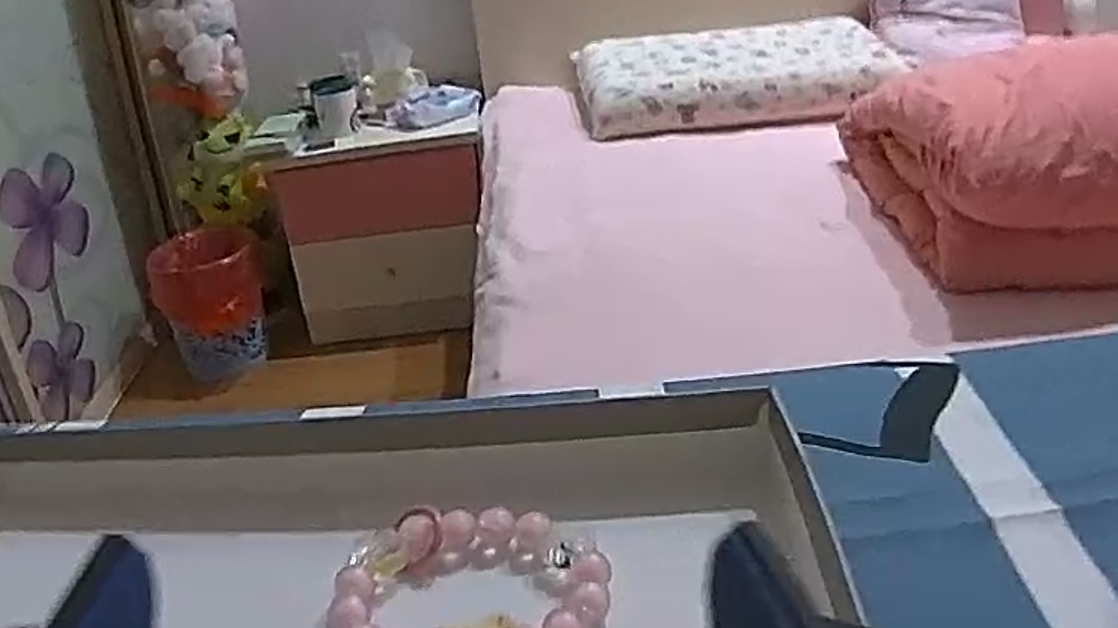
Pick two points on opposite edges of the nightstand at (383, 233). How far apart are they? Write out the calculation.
Actual span ≈ 46.5 cm
Endpoints: (371, 126), (396, 335)
Apparent span = sqrt((396 - 371)^2 + (335 - 126)^2) = 210 px
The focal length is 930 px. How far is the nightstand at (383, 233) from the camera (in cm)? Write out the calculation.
Depth = focal length * actual span / apparent span = 930 * 46.5 / 210 = 205.9 cm
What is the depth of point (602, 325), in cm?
109.5
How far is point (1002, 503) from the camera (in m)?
0.27
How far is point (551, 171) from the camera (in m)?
1.59
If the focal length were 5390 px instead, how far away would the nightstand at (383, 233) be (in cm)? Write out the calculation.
Depth = focal length * actual span / apparent span = 5390 * 46.5 / 210 = 1193.5 cm
